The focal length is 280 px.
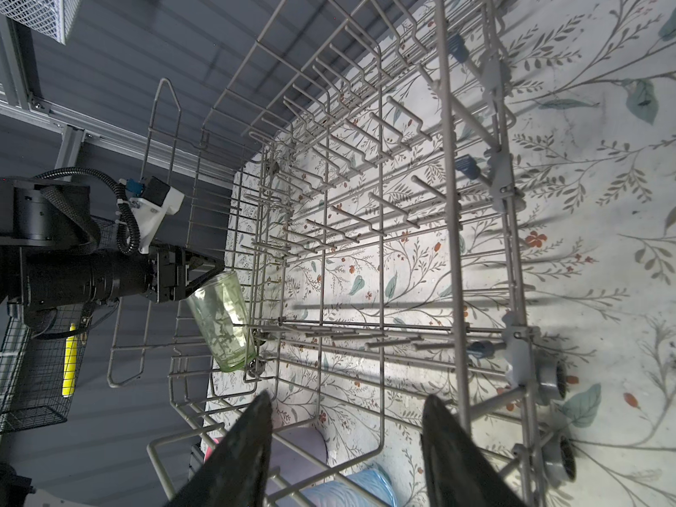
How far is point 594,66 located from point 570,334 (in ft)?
0.660

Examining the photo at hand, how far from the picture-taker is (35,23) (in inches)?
13.56

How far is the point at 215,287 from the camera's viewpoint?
43.2 centimetres

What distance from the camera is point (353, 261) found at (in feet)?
1.330

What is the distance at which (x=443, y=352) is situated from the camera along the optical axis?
0.282m

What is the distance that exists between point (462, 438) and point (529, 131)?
274 millimetres

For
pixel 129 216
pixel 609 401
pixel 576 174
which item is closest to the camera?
pixel 609 401

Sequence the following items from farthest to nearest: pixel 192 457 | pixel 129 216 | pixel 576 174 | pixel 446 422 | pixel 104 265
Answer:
pixel 192 457, pixel 129 216, pixel 104 265, pixel 576 174, pixel 446 422

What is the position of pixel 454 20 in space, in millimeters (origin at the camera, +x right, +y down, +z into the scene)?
(138, -257, 325)

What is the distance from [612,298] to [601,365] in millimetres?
44

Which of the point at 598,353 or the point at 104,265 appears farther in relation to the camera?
the point at 104,265

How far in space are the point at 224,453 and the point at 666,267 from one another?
264 mm

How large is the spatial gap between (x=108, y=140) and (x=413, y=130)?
0.790 meters

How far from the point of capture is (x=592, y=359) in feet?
0.644

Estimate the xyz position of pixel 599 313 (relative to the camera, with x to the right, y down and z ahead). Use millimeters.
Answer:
(188, 40, 197)

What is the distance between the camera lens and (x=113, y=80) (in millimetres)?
595

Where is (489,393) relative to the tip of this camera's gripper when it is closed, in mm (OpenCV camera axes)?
(128, 64, 147)

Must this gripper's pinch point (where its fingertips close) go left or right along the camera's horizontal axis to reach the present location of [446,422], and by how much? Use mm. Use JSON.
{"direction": "right", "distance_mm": 25}

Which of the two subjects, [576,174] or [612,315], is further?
[576,174]

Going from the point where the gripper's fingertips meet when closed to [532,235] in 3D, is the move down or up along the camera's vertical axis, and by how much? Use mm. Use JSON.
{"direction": "up", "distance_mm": 63}

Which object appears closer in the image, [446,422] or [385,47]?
[446,422]

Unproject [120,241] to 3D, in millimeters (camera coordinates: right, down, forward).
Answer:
(-262, -14, 353)

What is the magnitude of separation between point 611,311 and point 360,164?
329 mm

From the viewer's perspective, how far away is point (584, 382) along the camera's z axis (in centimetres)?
19.8

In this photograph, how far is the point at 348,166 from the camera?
0.449m

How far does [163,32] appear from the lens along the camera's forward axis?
1.583ft

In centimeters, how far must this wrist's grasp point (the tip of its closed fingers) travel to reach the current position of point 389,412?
26.0
